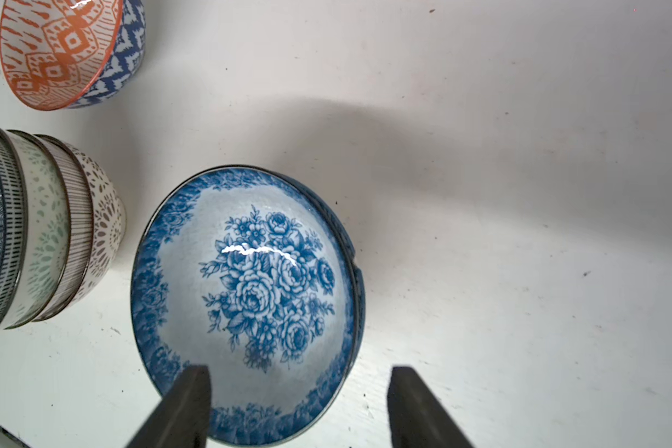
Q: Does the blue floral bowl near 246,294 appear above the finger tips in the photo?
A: Yes.
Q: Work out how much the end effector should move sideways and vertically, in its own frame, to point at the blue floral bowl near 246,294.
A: 2.8 cm to the left, 7.0 cm down.
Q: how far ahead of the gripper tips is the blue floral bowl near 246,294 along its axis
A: Around 10.6 cm.
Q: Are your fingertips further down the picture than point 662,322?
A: Yes.
